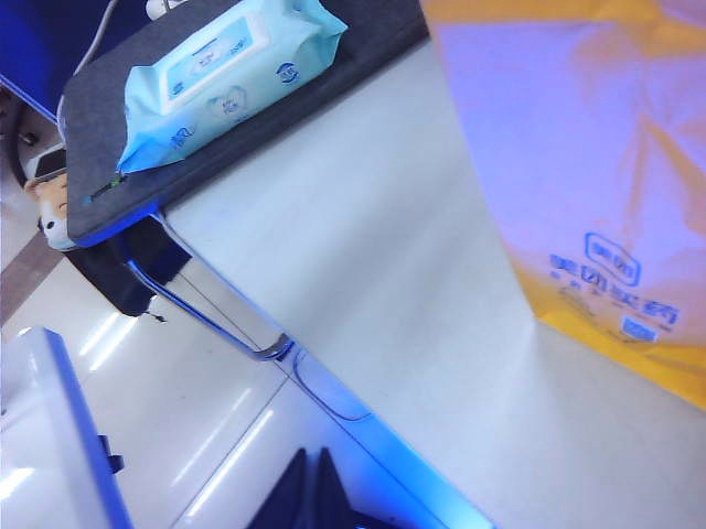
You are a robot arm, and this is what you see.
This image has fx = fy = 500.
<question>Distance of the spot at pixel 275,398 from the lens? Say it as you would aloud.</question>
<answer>one hundred thirty-two centimetres</answer>
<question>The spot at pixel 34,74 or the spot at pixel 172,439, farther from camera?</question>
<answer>the spot at pixel 172,439</answer>
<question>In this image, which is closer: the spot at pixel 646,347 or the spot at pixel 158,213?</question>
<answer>the spot at pixel 646,347</answer>
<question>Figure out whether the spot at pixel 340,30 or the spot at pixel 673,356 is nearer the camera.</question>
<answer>the spot at pixel 673,356</answer>
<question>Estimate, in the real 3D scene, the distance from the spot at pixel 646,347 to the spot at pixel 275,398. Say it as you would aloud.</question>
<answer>one hundred twenty-one centimetres</answer>
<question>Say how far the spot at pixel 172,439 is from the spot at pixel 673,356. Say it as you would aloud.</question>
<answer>one hundred forty-four centimetres</answer>
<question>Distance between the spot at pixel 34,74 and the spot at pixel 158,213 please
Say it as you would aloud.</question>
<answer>thirty-three centimetres</answer>
